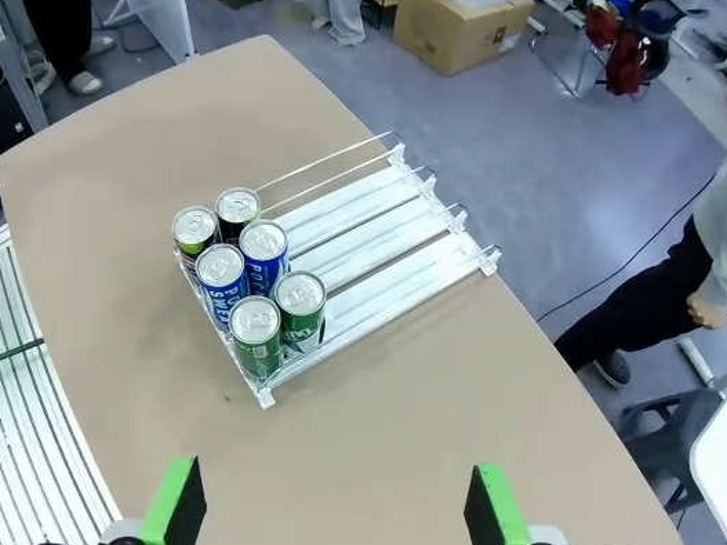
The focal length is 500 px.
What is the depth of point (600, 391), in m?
1.588
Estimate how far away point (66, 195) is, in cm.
70.9
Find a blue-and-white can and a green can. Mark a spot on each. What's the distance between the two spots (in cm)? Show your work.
Blue-and-white can: pixel (262, 239), depth ≈ 52.2 cm
Green can: pixel (298, 293), depth ≈ 50.0 cm
Gap across the image ≈ 7.2 cm
Depth gap = 52.2 - 50.0 = 2.2 cm
Distance = √(gap across the image² + depth gap²) = √(7.2² + 2.2²) = 7.5 cm
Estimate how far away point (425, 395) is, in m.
0.612
